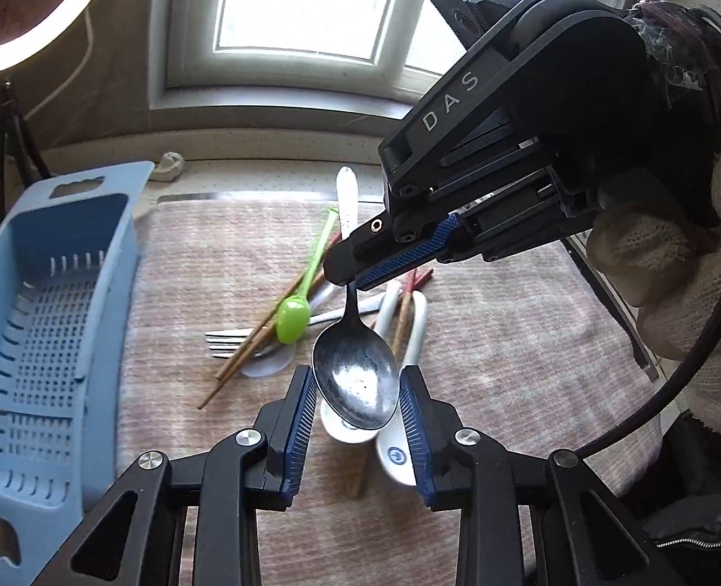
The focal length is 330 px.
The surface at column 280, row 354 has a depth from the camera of 237 mm.
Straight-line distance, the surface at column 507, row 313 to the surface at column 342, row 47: 529 mm.
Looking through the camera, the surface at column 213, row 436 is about 185 mm away.
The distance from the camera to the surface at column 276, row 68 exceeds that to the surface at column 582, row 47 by 412 mm.
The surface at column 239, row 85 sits 458 mm from the camera.
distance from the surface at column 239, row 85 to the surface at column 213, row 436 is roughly 533 mm
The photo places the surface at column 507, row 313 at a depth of 320 mm.
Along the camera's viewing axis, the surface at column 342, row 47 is 485 mm out.
